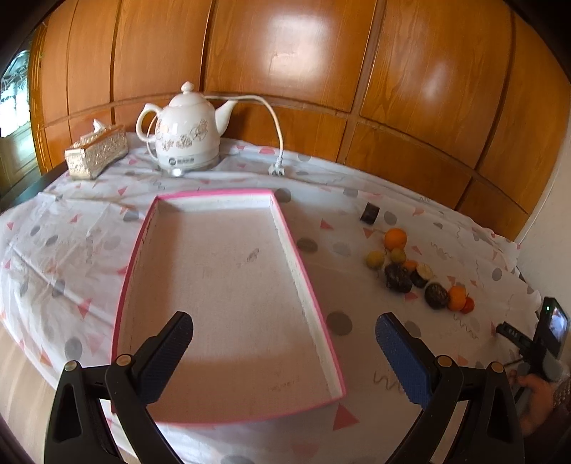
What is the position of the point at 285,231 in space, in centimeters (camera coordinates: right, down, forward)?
(0.2, -2.1, 27.2)

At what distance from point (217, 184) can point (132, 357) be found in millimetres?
326

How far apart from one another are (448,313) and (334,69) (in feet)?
1.68

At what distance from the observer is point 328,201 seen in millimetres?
382

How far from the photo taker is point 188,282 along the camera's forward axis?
221 mm

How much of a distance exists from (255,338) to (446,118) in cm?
59.2

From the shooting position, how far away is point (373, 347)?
20.2 cm

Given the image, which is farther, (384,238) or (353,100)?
(353,100)

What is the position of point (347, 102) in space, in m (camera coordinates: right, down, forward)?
(0.140, -0.322, 0.393)

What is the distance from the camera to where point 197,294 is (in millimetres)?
212

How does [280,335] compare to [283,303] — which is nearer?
[280,335]

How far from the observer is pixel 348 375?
176 mm

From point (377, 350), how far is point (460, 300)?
172mm

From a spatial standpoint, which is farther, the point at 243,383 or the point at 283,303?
the point at 283,303

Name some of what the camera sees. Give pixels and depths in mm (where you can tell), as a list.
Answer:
- patterned tablecloth (71,232)
- shallow tray (228,285): 228 mm
- white kettle (187,132): 346 mm
- tissue box (96,151)

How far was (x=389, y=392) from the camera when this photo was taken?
164mm

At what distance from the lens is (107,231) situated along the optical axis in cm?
25.6

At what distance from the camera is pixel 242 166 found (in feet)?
1.48
